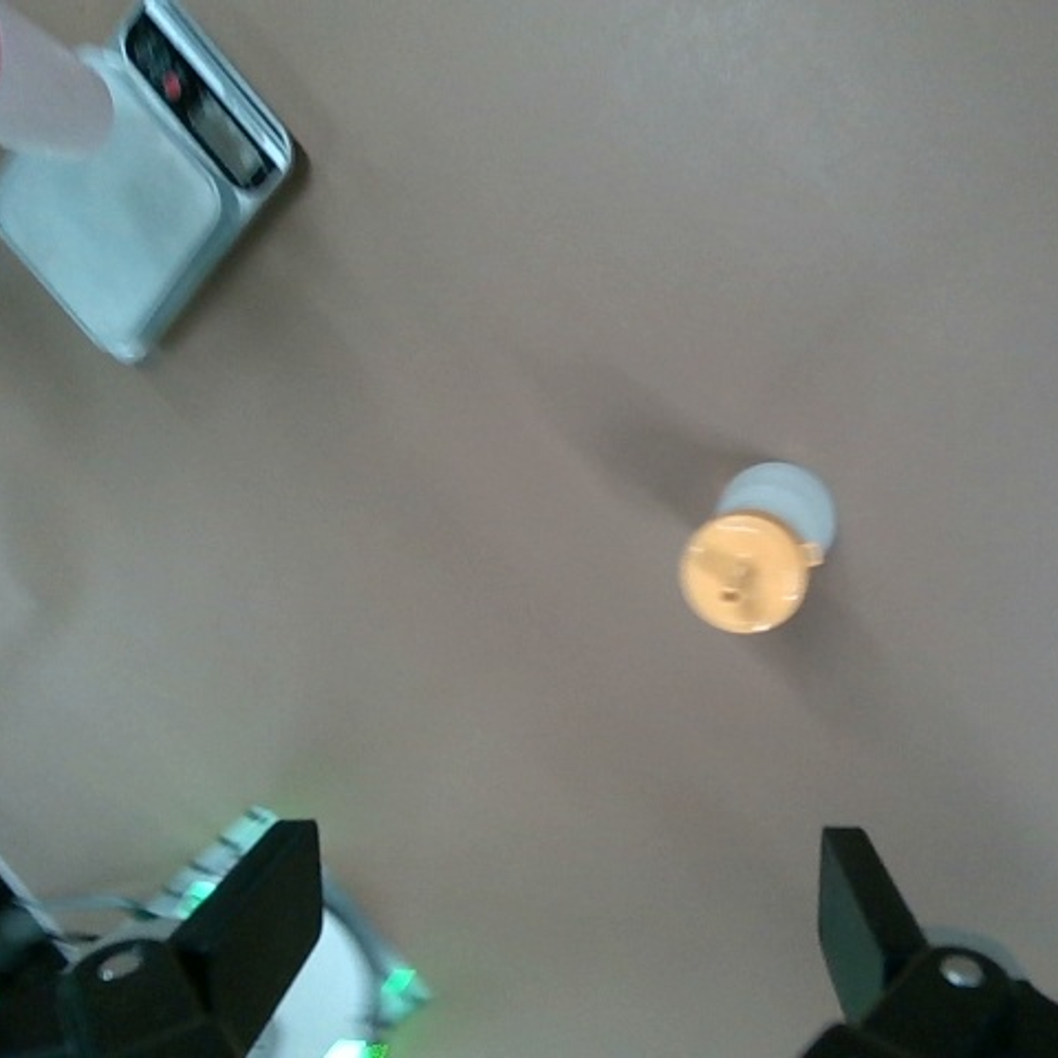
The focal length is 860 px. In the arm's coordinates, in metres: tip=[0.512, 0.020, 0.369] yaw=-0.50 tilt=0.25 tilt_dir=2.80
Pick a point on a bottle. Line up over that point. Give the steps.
Bottle: pixel (759, 563)
Spot straight below the gripper: (726, 593)
Error right in the image ≈ 0.014 m
Error up in the image ≈ 0.013 m
Image right, in the arm's axes = (cos(yaw), sin(yaw)) = (cos(-0.50), sin(-0.50)) = (0.878, -0.479)
Image up, in the arm's axes = (-sin(yaw), cos(yaw)) = (0.479, 0.878)
Move = error right × image right + error up × image up = 0.014 × (0.878, -0.479) + 0.013 × (0.479, 0.878) = (0.019, 0.005) m
Goal = tip + move = (0.512, 0.020) + (0.019, 0.005) = (0.531, 0.025) m
Distance to move = √(0.019² + 0.005²) = 0.01965 m
Already lined up (within 0.02 m)? 0.01965 < 0.02, so yes
